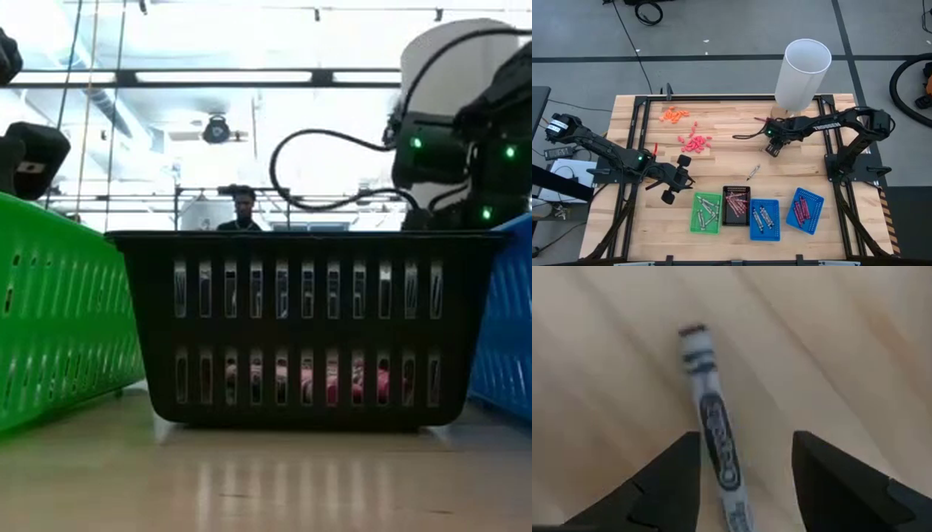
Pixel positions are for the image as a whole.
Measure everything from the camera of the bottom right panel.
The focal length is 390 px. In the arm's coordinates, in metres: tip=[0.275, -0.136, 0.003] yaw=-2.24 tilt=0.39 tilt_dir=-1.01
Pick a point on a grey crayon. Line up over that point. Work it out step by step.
Grey crayon: at (718, 434)
Spot straight below the gripper: (743, 438)
Error right in the picture ≈ -0.010 m
Error up in the picture ≈ 0.003 m
Picture right, in the arm's axes = (cos(yaw), sin(yaw)) = (cos(-2.24), sin(-2.24)) = (-0.620, -0.784)
Picture up, in the arm's axes = (-sin(yaw), cos(yaw)) = (0.784, -0.620)
Move = error right × picture right + error up × picture up = -0.010 × (-0.620, -0.784) + 0.003 × (0.784, -0.620) = (0.009, 0.006) m
Goal = tip + move = (0.275, -0.136) + (0.009, 0.006) = (0.284, -0.130) m
Distance to move = √(0.009² + 0.006²) = 0.011 m
Lined up before the move (within 0.02 m)? 0.011 < 0.02, so yes
